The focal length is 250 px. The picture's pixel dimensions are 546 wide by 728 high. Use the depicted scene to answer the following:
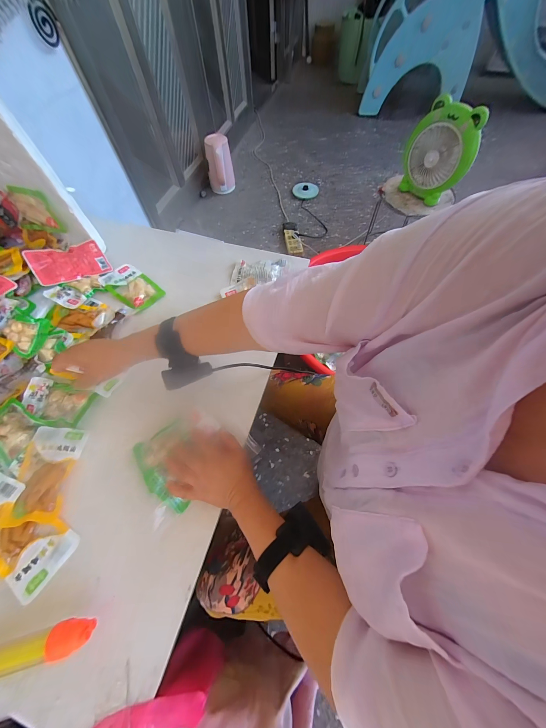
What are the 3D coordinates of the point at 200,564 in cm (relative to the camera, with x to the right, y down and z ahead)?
(-10.0, 27.8, 34.7)

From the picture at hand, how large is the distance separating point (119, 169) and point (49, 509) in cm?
119.5

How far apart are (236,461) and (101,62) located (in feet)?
4.294

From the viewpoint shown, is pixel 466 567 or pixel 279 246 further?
pixel 279 246

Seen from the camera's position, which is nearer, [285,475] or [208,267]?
[208,267]

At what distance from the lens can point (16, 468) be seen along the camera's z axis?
1.265ft

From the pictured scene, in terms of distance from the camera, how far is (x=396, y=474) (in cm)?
21.3

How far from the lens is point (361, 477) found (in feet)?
0.818

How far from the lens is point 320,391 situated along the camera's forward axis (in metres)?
0.522

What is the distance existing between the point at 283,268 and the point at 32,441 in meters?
0.551

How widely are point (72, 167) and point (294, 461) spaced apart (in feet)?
4.125

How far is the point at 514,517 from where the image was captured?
0.137 meters

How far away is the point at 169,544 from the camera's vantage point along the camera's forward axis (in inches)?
14.13

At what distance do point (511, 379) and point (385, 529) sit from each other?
14.4 cm

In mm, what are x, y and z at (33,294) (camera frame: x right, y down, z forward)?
(-492, -144, 514)

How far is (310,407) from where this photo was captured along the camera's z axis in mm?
524

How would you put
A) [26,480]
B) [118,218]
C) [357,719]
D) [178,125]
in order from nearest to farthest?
[357,719] < [26,480] < [118,218] < [178,125]

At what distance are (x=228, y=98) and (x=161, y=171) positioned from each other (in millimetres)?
782

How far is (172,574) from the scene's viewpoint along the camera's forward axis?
341 mm

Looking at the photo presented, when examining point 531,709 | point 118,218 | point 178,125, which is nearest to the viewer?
point 531,709

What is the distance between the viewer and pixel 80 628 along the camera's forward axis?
28.2 centimetres

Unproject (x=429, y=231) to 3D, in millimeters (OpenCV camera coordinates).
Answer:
(112, -95, 179)

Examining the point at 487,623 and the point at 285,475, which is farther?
the point at 285,475
